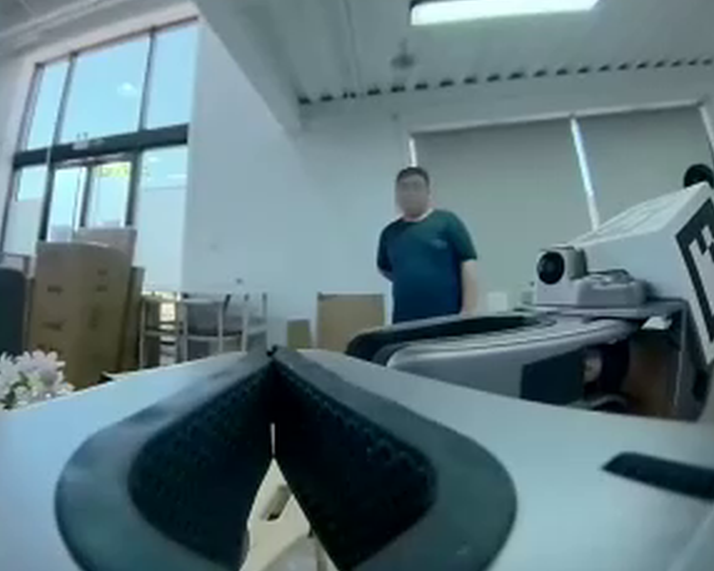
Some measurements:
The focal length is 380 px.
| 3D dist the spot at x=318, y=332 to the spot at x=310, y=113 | 2.38 meters. |
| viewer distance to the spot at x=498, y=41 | 2.98 meters. |
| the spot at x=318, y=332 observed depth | 3.91 meters. |
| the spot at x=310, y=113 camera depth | 3.90 meters. |
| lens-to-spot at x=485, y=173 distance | 4.07 meters. |
